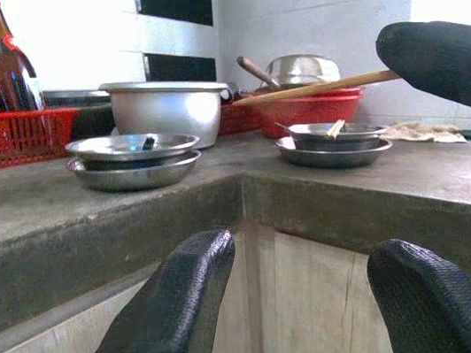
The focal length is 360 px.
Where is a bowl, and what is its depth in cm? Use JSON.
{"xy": [171, 108], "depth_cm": 62.9}
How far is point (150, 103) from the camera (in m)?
0.619
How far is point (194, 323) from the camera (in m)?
0.062
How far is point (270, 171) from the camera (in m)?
0.513
